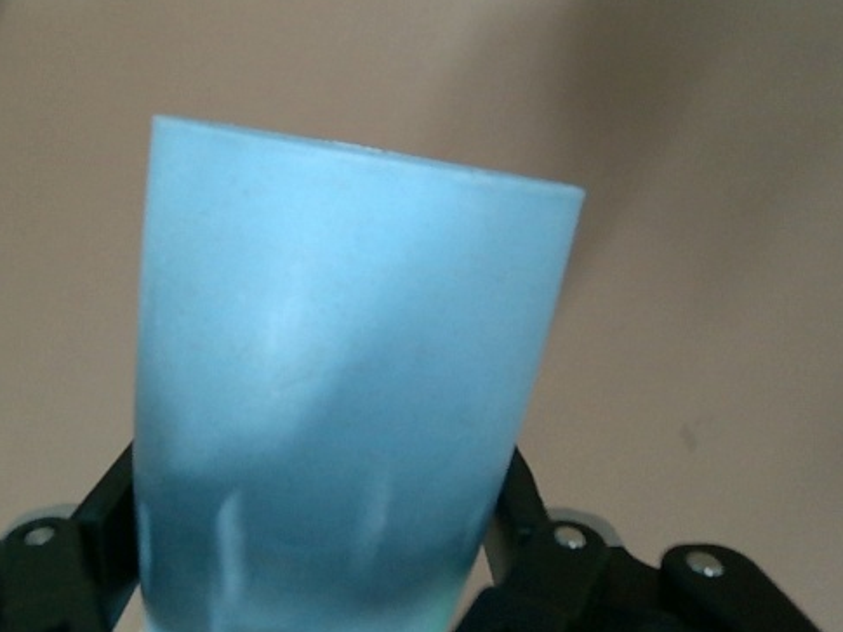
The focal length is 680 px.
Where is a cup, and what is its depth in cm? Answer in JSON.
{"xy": [346, 299], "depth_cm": 9.4}
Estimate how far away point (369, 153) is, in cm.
8.8
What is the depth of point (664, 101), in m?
0.49
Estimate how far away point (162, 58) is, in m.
0.54
